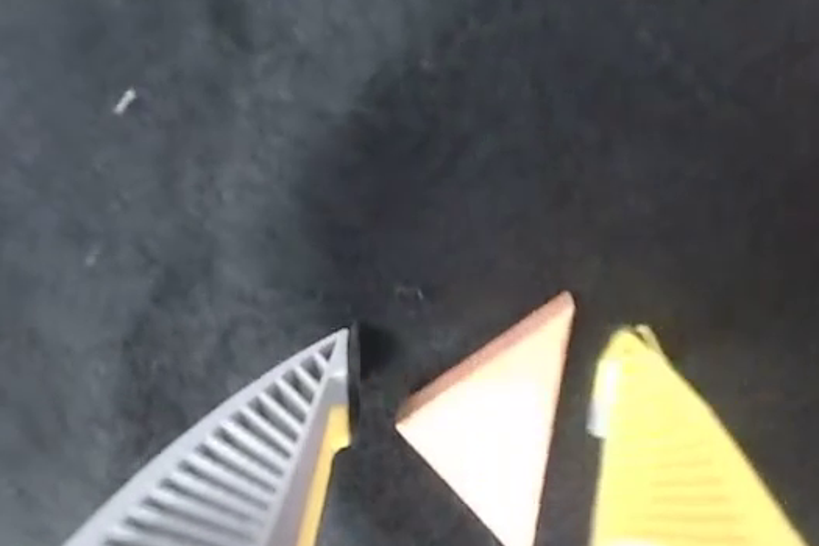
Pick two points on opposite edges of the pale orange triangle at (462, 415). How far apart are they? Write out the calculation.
Actual span ≈ 2.4 cm
Opposite edges: (405, 405), (552, 431)
Span in pixels = √((552 - 405)² + (431 - 405)²) = 149 px
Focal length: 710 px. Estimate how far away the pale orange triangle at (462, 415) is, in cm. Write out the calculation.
Distance = focal length · actual span / span in pixels = 710 · 2.4 / 149 = 11.4 cm
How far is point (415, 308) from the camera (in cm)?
11.3
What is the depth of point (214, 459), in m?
0.09
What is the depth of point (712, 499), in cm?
8.6
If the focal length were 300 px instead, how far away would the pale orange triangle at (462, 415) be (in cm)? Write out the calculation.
Distance = focal length · actual span / span in pixels = 300 · 2.4 / 149 = 4.8 cm
